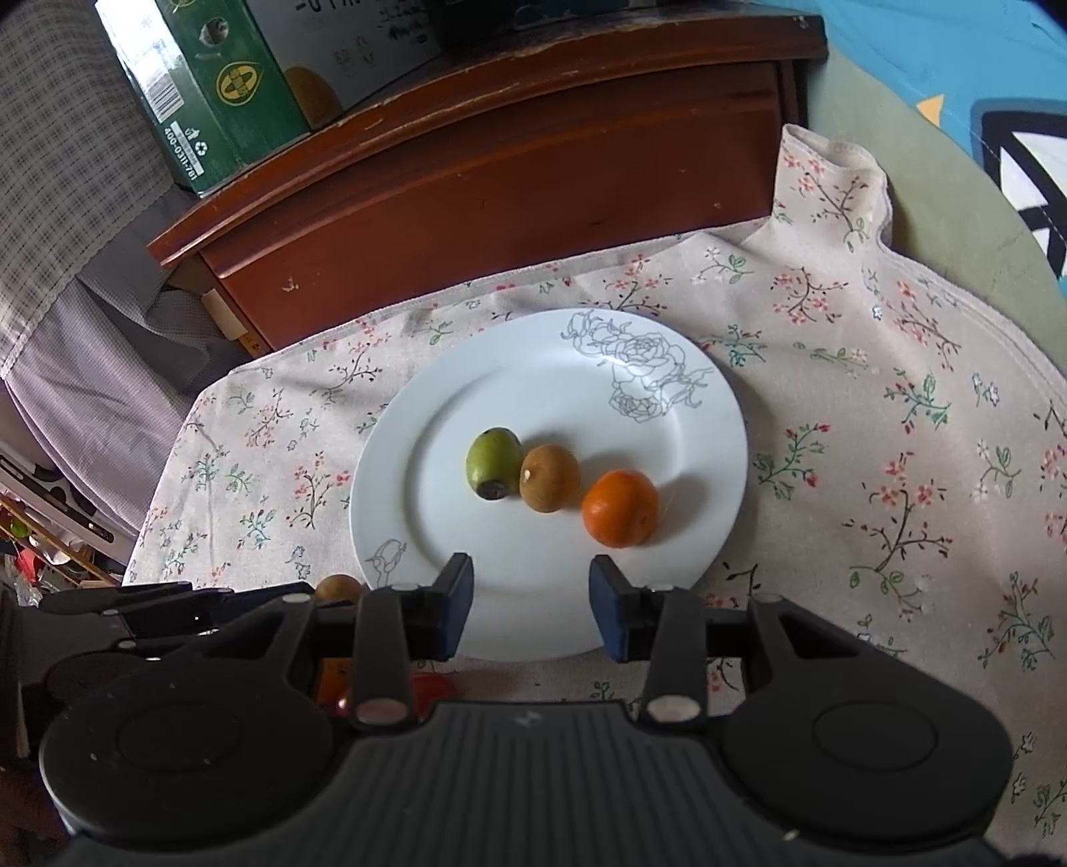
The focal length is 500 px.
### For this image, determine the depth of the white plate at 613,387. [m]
about 0.263 m

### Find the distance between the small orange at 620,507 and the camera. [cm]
about 19.4 cm

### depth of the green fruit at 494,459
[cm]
about 23.2 cm

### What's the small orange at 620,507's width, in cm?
about 3.2 cm

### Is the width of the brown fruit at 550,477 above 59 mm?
no

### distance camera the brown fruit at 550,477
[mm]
about 215 mm

